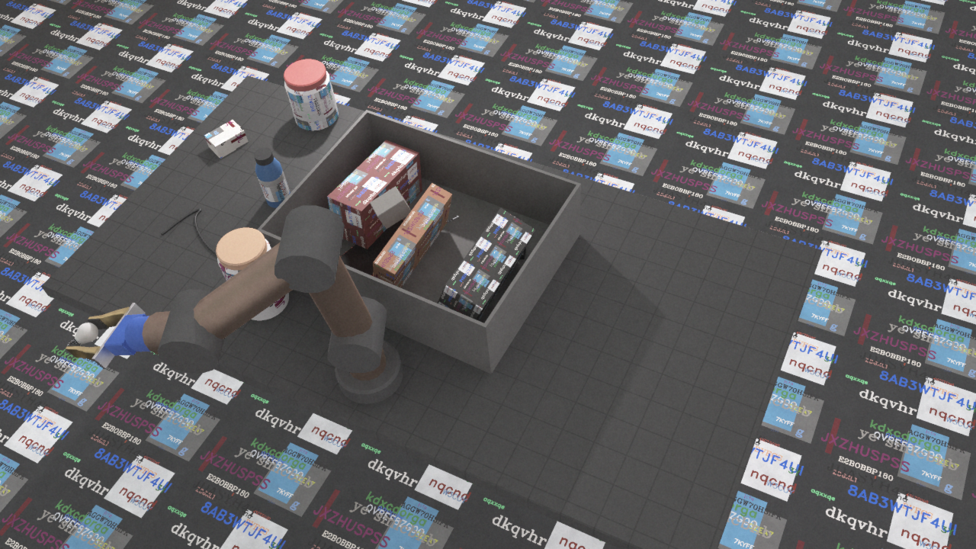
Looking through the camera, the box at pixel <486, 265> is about 1.30 m away.
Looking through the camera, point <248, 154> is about 1.63 m away.
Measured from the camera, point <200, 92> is 2.85 m away.
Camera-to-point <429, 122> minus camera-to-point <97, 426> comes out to 0.58 m.
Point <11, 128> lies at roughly 2.81 m from the camera.
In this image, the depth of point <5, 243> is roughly 2.50 m.
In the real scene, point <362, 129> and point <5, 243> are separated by 1.52 m, point to point.
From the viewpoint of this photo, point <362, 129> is 1.51 m away.
